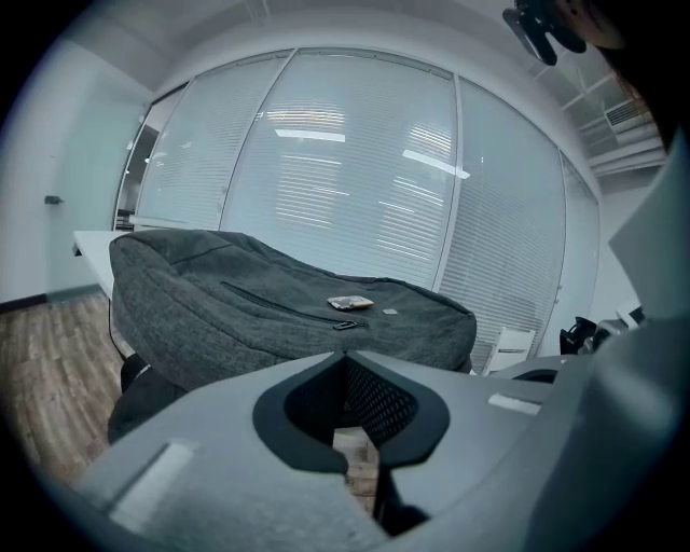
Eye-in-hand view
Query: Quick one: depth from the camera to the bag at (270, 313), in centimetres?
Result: 14.0 centimeters
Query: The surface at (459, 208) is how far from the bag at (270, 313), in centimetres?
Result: 88.5 centimeters
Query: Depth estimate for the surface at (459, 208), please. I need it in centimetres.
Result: 65.7 centimeters
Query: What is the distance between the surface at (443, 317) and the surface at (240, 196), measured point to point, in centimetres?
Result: 94.4 centimeters
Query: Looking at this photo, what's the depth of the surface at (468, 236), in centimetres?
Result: 67.0 centimeters
